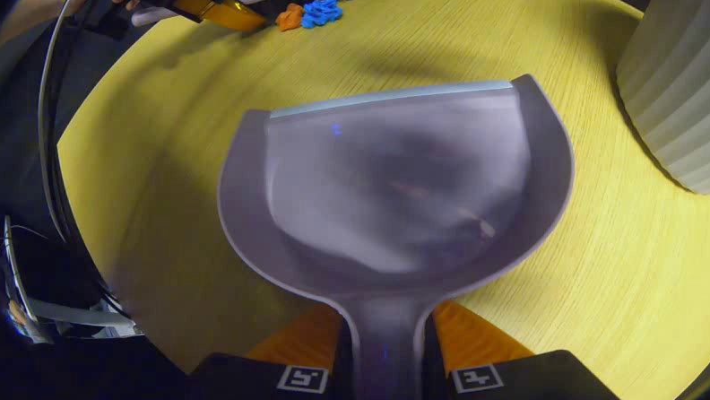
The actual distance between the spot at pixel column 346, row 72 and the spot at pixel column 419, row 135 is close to 4in.
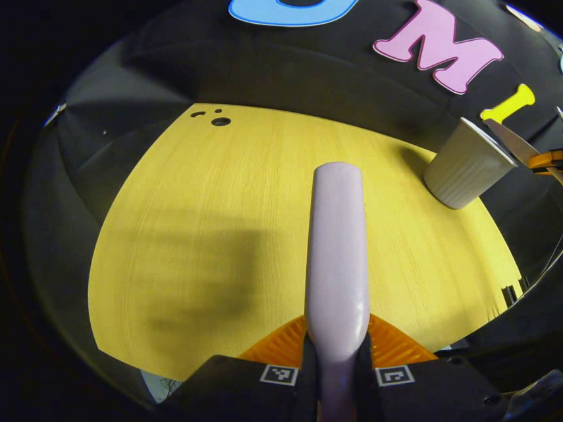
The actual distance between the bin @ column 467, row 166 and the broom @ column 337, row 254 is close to 21in.
